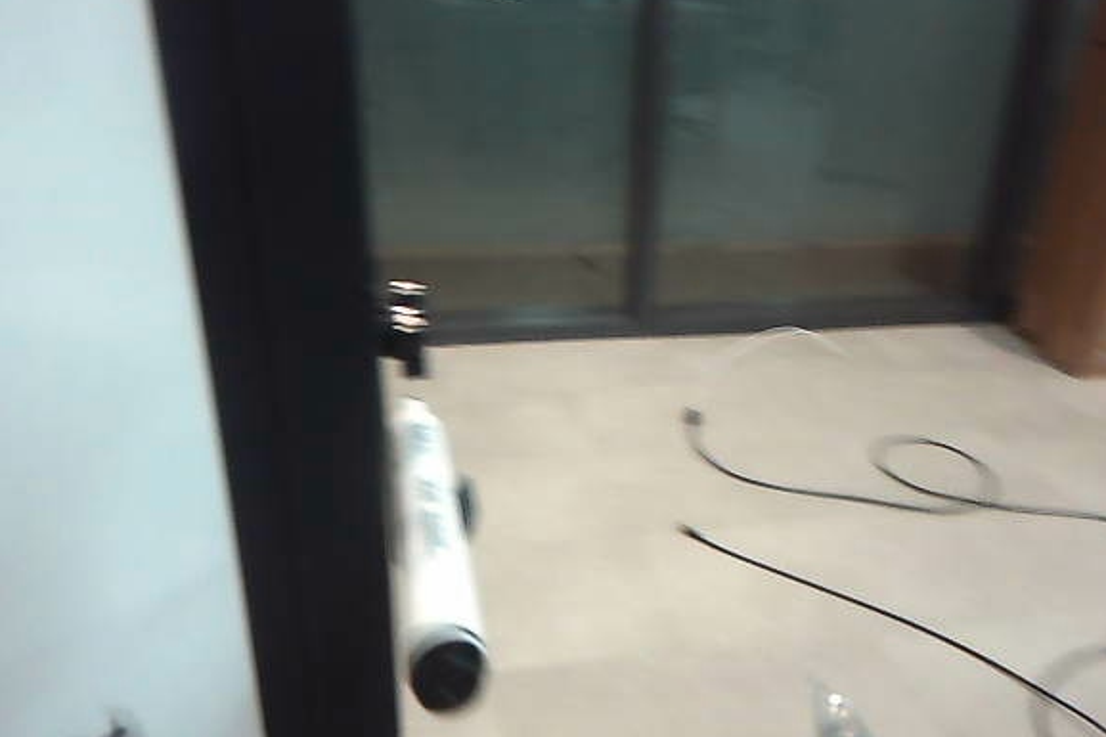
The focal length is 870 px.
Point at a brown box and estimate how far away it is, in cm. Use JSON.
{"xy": [1105, 173], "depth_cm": 208.5}
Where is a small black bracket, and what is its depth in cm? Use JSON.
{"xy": [406, 318], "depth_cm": 19.2}
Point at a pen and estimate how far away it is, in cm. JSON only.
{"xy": [433, 554], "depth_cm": 19.2}
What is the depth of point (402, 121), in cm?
205.9
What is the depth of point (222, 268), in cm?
17.5
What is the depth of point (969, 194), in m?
2.394
